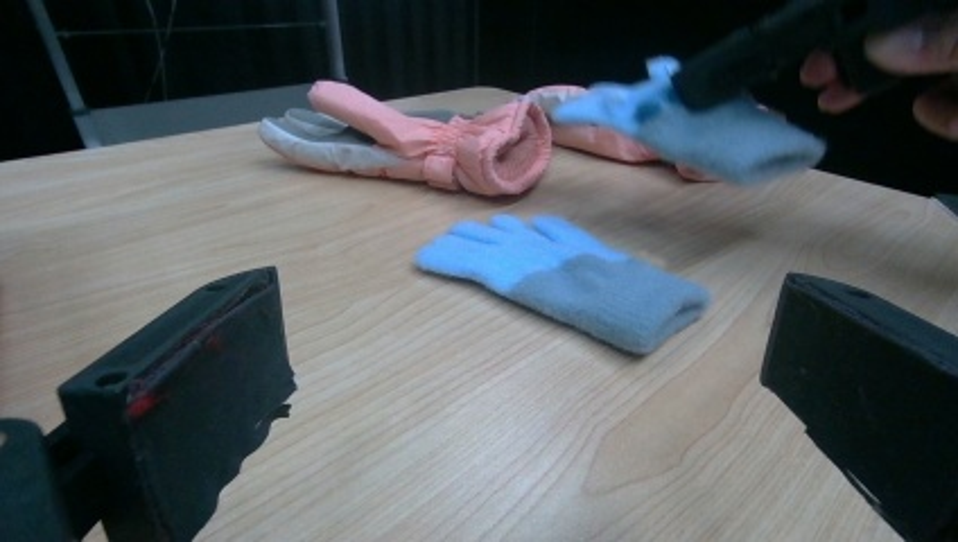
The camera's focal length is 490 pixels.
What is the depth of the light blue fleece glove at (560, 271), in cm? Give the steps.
Physical size ≈ 12.9 cm
Edge pixels: (452, 228), (689, 323)
Size in pixels = √((689 − 452)² + (323 − 228)²) = 255 px
Depth = focal length × physical size / size in pixels = 490 × 12.9 / 255 = 24.8 cm
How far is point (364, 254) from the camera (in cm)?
26.6
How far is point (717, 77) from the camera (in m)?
0.233
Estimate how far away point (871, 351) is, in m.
0.070
